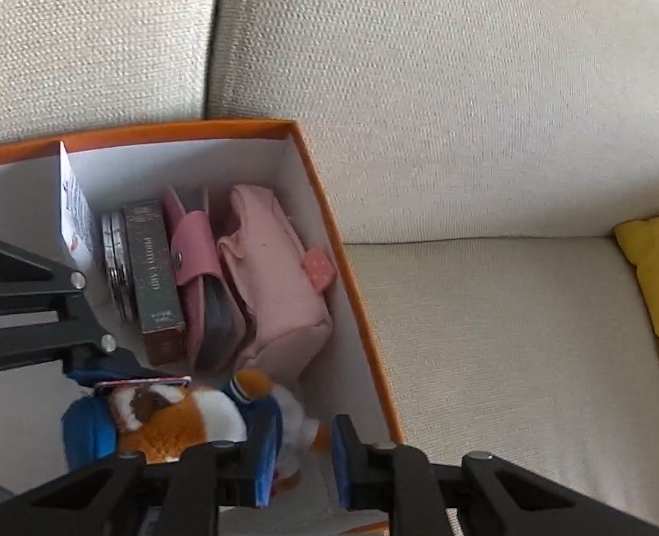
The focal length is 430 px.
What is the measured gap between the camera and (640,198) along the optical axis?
41.1cm

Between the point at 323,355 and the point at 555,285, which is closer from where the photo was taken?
the point at 323,355

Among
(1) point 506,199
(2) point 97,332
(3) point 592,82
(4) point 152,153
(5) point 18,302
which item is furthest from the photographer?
(1) point 506,199

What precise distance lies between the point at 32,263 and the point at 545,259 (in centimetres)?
44.3

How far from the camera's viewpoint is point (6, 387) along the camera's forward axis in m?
0.219

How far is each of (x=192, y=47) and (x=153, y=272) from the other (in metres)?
0.125

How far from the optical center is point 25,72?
167mm

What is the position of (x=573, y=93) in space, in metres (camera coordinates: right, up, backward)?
(0.191, 0.143, -0.286)

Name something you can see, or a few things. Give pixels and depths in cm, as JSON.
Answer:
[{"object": "white card divider", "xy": [70, 202], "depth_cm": 19.4}, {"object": "pink wallet", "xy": [196, 260], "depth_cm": 22.3}, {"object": "dark photo box", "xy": [155, 278], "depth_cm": 22.6}, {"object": "cream sofa", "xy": [488, 301], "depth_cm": 36.7}, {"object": "pink bag", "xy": [272, 272], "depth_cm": 22.1}]

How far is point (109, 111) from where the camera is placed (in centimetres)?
20.4

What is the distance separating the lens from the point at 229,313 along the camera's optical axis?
219 mm

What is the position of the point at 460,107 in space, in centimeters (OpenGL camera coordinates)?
(9.0, 11.1, -27.7)

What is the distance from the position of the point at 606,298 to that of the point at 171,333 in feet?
1.471

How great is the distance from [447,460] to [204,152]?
0.263m

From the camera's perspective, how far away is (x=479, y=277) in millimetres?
379

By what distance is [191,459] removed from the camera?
8.0 cm

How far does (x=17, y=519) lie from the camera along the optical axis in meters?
0.048

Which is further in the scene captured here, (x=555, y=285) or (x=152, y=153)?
(x=555, y=285)
